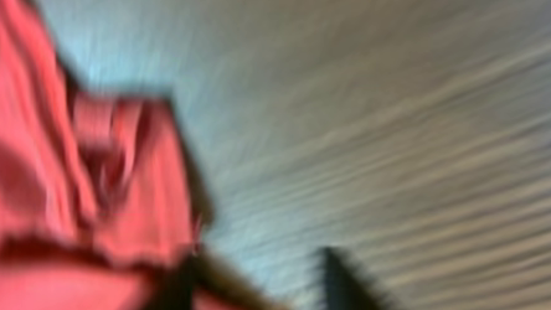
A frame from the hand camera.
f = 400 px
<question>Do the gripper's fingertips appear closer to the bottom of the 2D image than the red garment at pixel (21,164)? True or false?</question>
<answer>True.</answer>
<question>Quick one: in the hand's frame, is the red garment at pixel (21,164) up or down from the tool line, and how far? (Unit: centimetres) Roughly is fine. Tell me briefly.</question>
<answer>Shift 5 cm down.</answer>
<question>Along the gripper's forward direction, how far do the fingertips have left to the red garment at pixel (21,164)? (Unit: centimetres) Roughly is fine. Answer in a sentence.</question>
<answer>Depth-wise, along the approach, the red garment at pixel (21,164) lies in front of the fingers by 12 cm.</answer>
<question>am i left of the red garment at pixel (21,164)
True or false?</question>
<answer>false</answer>
